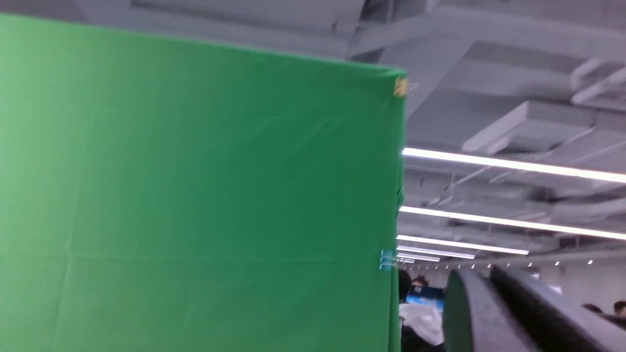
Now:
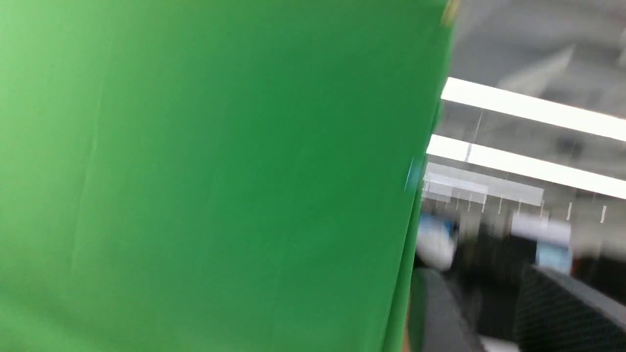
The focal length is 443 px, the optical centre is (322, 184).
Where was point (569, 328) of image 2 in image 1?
on the gripper
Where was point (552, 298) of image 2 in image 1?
on the gripper
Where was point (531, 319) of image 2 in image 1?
on the gripper
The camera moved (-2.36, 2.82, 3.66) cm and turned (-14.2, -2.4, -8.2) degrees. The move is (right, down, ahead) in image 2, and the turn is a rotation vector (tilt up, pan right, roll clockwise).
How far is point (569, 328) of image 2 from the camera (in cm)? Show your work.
In image 1: it moves with the camera, so can't triangulate
Estimated depth ≈ 9.2 cm
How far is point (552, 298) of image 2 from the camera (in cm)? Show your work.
In image 1: it moves with the camera, so can't triangulate
Estimated depth ≈ 9.8 cm
